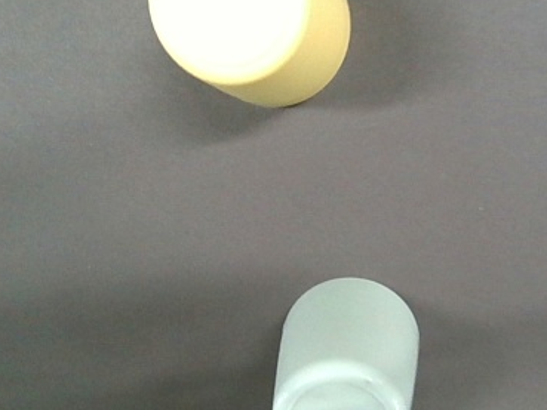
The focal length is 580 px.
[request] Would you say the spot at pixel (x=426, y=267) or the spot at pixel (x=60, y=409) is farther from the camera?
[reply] the spot at pixel (x=60, y=409)
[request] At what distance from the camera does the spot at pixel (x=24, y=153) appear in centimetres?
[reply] 31.7 centimeters
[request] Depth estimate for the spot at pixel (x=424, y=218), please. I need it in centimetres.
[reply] 28.9 centimeters
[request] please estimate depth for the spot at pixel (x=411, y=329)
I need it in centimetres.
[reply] 28.4 centimeters
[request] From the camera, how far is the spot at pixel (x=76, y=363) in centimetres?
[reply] 33.7 centimeters
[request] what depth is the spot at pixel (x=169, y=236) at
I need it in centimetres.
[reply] 31.3 centimeters
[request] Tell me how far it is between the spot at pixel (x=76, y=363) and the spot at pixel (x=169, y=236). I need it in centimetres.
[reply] 9.6 centimeters
